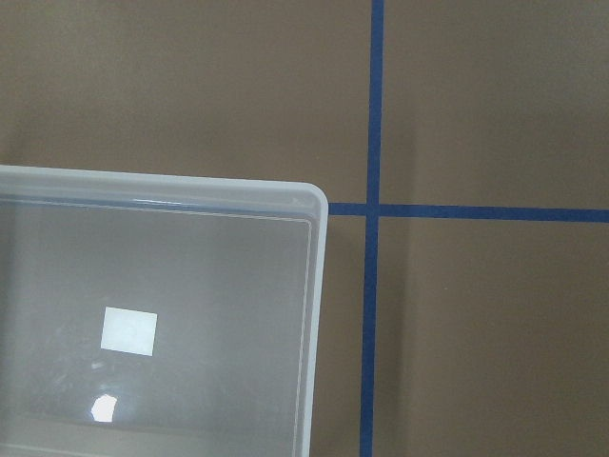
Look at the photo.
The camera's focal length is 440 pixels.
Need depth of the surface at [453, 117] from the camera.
Approximately 357 millimetres

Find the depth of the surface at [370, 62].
Approximately 364 millimetres

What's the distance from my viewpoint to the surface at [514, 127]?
Approximately 353 millimetres

